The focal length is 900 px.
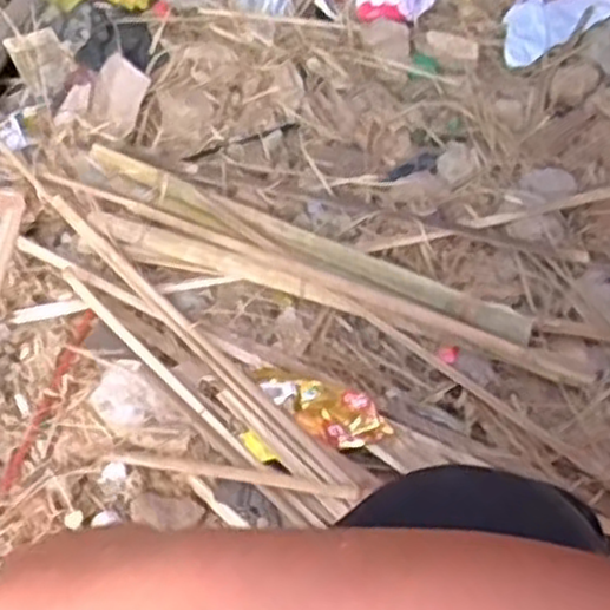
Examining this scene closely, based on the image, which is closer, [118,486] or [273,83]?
[118,486]

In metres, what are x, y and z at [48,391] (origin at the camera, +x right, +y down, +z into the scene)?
(-0.269, 0.091, 0.939)

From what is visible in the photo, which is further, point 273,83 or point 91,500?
point 273,83

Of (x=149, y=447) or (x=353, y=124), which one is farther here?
(x=353, y=124)

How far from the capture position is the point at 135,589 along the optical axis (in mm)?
382

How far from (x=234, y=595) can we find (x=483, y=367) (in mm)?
620

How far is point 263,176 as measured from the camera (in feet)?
3.615

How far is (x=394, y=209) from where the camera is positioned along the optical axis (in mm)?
1052

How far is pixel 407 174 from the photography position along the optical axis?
1.093 meters

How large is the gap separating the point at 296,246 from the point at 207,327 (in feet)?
0.451

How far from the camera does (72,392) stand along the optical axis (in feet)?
3.084

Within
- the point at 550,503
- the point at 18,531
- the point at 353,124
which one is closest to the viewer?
the point at 550,503

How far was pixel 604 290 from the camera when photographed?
38.47 inches

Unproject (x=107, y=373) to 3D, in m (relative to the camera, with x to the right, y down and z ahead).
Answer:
(-0.207, 0.072, 0.940)

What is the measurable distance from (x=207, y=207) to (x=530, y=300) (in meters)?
0.379

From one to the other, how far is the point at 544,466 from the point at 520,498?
43.5 cm

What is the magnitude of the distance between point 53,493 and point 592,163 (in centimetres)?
72.7

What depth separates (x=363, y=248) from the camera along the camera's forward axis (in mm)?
1017

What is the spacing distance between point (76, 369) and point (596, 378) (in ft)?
1.772

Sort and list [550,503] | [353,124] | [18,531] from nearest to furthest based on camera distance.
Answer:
[550,503] < [18,531] < [353,124]

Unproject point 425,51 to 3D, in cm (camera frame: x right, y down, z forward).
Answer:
(15.7, -33.0, 120.0)

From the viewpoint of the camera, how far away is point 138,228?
40.55 inches

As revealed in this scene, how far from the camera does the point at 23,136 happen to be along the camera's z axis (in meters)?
1.162
